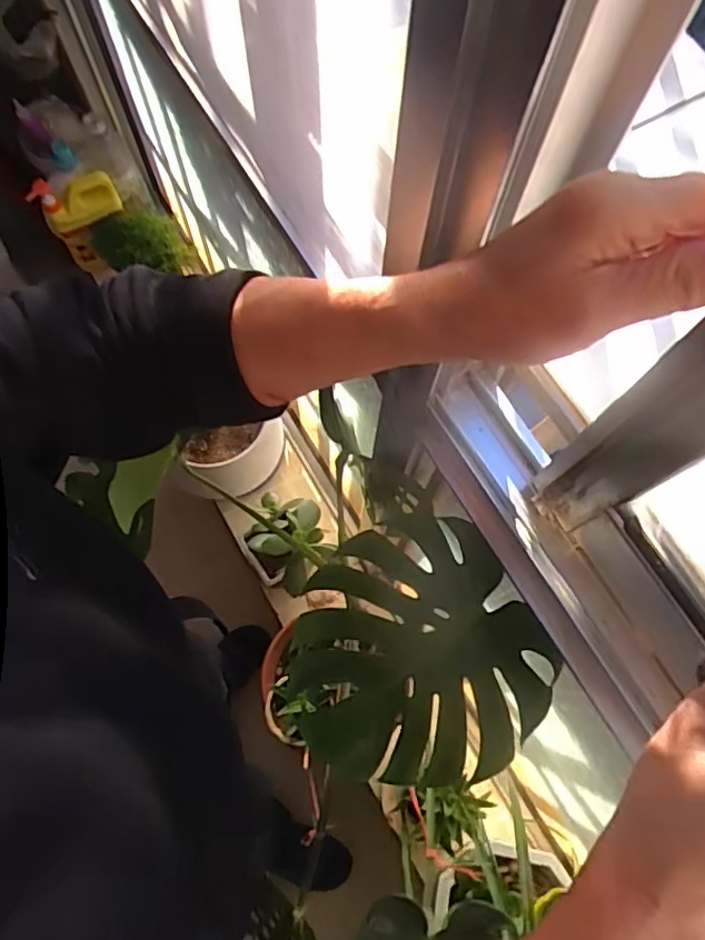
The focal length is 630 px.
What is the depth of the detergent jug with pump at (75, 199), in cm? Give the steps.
Edge pixels: (43, 214), (112, 181)
Physical size ≈ 15.7 cm
Size in pixels = √((112 − 43)² + (214 − 181)²) = 76 px
Distance = focal length × physical size / size in pixels = 630 × 15.7 / 76 = 130.1 cm
